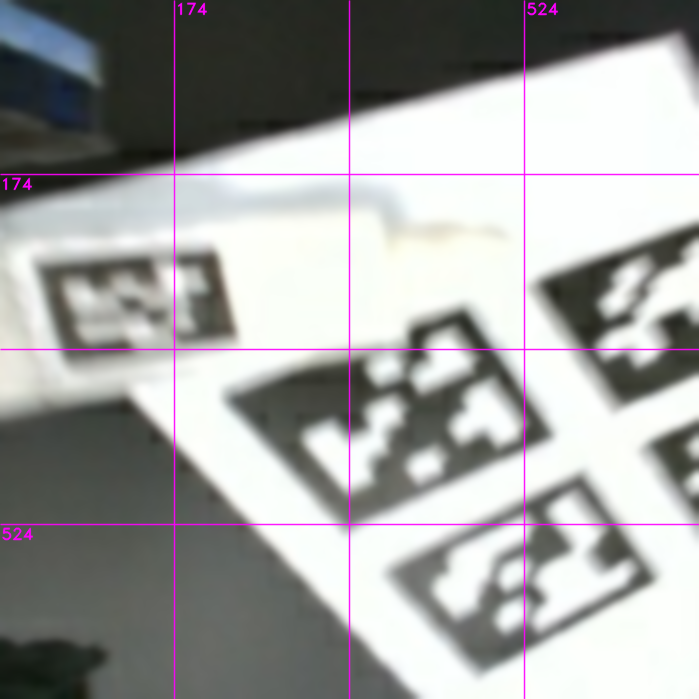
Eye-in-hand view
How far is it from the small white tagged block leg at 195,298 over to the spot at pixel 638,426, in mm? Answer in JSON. {"answer_mm": 113}
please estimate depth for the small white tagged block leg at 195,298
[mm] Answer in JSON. {"answer_mm": 110}
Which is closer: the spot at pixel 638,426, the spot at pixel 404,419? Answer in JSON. {"answer": "spot at pixel 404,419"}
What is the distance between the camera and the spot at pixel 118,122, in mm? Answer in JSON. {"answer_mm": 135}
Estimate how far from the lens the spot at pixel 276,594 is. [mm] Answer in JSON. {"answer_mm": 158}
